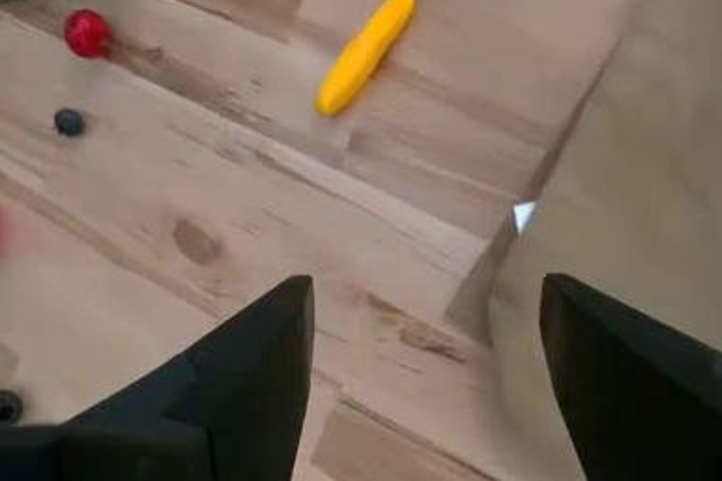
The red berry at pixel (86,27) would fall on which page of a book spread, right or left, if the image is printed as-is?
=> left
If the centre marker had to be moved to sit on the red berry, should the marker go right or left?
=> left
